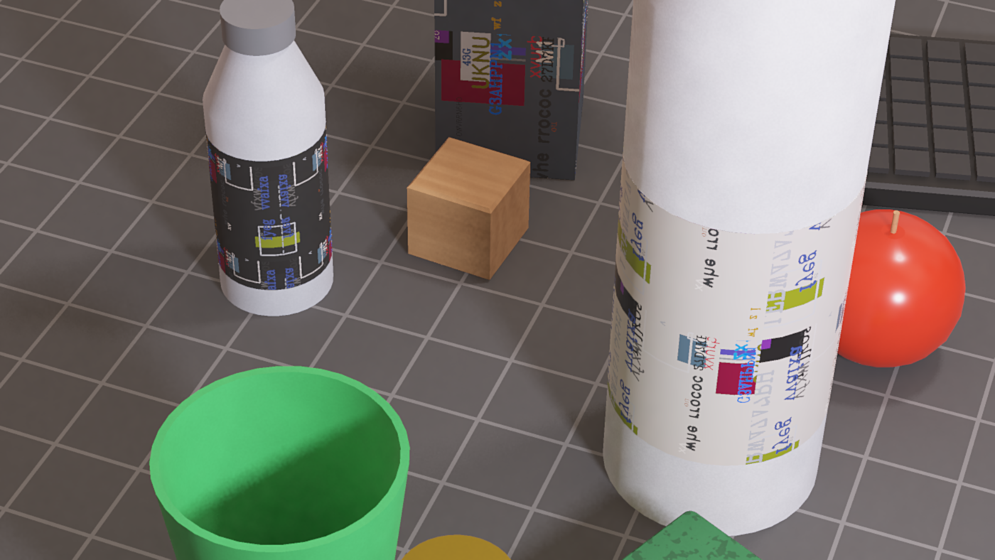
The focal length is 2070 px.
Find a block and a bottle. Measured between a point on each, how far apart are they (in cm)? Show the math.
Block: pixel (468, 207), depth ≈ 90.8 cm
Bottle: pixel (268, 163), depth ≈ 85.6 cm
Gap across the image ≈ 8.4 cm
Depth gap = 90.8 − 85.6 = 5.2 cm
Straight-line distance = √(gap across the image² + depth gap²) = √(8.4² + 5.2²) = 9.9 cm
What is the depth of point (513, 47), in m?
0.94
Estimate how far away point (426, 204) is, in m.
0.92
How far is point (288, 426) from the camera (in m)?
0.74
